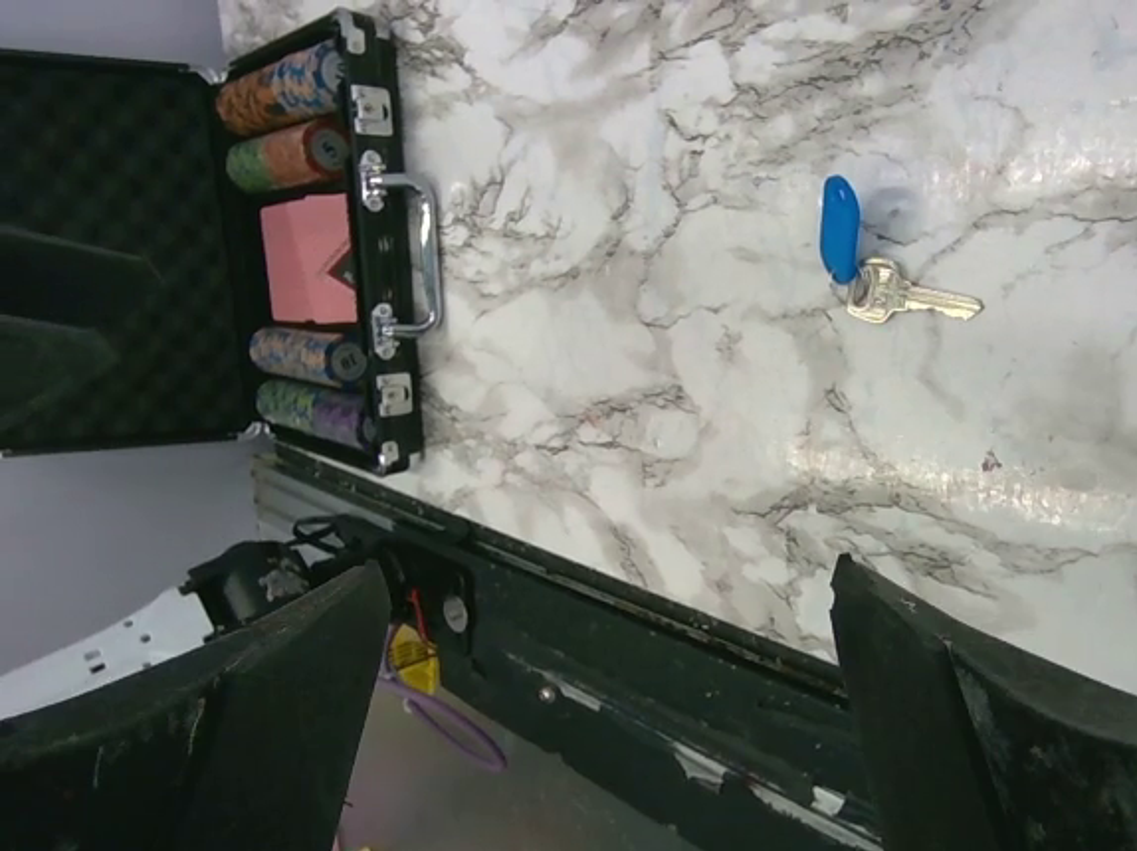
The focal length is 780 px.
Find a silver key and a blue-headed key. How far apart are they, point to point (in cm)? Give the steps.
Silver key: pixel (882, 291), depth ≈ 30.9 cm
Blue-headed key: pixel (842, 216), depth ≈ 29.2 cm
Offset across the image ≈ 3.2 cm
Depth offset = 30.9 - 29.2 = 1.7 cm
Distance = √(offset across the image² + depth offset²) = √(3.2² + 1.7²) = 3.6 cm
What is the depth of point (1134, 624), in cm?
27.2
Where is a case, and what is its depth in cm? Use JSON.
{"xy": [133, 287], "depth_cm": 31.2}
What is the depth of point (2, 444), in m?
0.616
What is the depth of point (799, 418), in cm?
34.9
